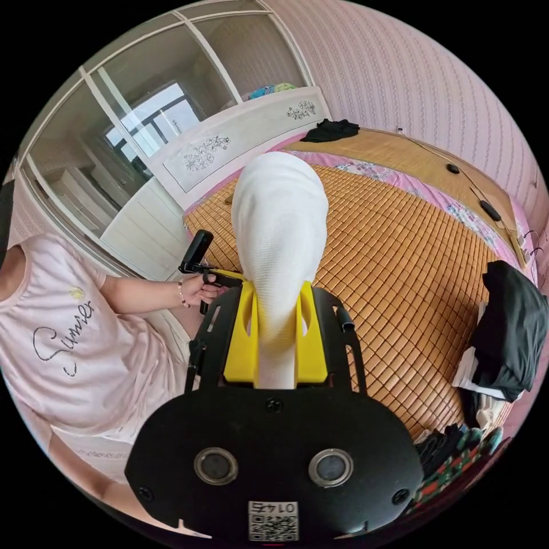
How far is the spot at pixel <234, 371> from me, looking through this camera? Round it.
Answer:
Around 6 centimeters.
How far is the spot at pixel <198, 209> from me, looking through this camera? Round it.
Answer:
Around 101 centimeters.
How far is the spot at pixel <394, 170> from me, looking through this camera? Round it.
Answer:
Around 57 centimeters.
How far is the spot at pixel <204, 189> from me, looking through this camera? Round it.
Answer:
Around 110 centimeters.
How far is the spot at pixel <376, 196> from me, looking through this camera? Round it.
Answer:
Around 53 centimeters.
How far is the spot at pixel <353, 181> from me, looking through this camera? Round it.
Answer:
Around 62 centimeters.
